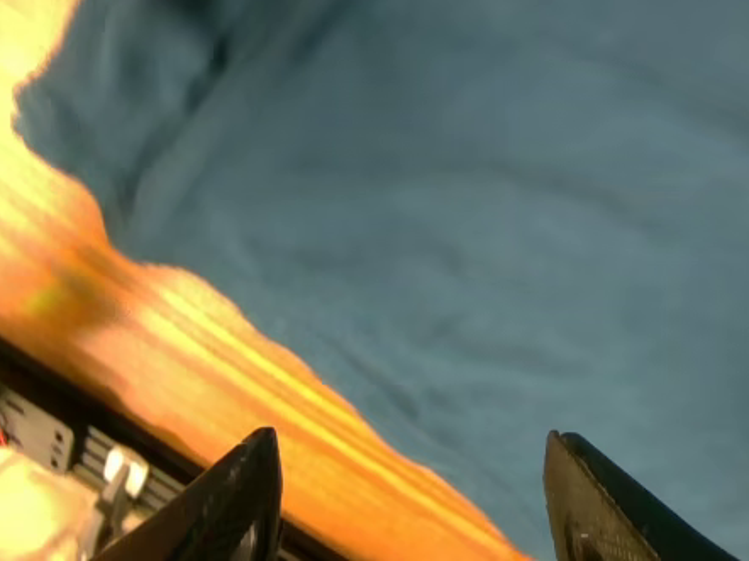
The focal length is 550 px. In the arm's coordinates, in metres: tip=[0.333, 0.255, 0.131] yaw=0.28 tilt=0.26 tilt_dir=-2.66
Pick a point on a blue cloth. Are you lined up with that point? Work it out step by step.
Blue cloth: pixel (563, 182)
Going straight down, the gripper lands at: (519, 182)
Gap right in the image ≈ 0.017 m
Gap up in the image ≈ 0.002 m
Image right, in the arm's axes = (cos(yaw), sin(yaw)) = (cos(0.28), sin(0.28)) = (0.961, 0.276)
Image up, in the arm's axes = (-sin(yaw), cos(yaw)) = (-0.276, 0.961)
Move = gap right × image right + gap up × image up = 0.017 × (0.961, 0.276) + 0.002 × (-0.276, 0.961) = (0.016, 0.007) m
Target = tip + move = (0.333, 0.255) + (0.016, 0.007) = (0.349, 0.262) m
Length of the move = √(0.016² + 0.007²) = 0.017 m
Lined up (within 0.02 m)? 0.017 < 0.02, so yes
